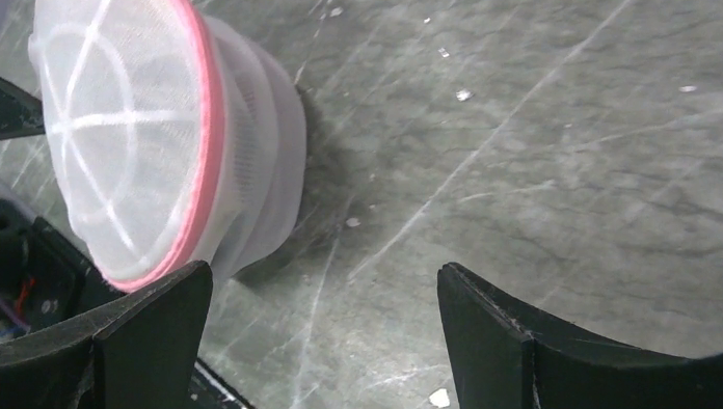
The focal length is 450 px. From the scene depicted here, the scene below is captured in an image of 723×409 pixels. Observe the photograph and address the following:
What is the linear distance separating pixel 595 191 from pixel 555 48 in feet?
0.247

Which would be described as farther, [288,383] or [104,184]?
[288,383]

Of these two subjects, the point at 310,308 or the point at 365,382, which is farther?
the point at 310,308

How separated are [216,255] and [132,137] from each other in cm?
6.5

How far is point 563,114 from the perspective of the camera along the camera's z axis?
8.79 inches

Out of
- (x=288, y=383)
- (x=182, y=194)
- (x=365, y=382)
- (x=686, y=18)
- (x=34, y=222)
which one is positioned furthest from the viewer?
(x=34, y=222)

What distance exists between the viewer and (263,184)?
22.4 cm

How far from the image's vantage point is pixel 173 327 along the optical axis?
0.113 meters

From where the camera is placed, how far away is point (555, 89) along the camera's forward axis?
8.94 inches

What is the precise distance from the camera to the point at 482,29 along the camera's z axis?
0.821ft

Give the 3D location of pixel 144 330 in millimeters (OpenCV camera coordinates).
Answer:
(-48, 28, 97)

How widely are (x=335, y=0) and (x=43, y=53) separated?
0.176 m

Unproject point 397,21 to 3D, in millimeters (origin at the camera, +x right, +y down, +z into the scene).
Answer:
(21, -111, 277)

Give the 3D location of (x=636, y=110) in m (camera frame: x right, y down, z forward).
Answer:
(0.124, -0.043, 0.209)

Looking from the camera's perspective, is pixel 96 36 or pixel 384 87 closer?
pixel 96 36

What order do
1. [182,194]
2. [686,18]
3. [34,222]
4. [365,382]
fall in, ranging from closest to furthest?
[182,194] < [686,18] < [365,382] < [34,222]

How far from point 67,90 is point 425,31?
19.0cm

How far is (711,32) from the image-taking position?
20.1cm

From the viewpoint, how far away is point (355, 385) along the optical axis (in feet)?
0.820

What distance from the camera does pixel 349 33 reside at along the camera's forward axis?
29.2cm

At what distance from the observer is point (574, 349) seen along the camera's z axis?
75 millimetres

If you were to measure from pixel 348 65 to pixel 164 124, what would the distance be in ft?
0.455
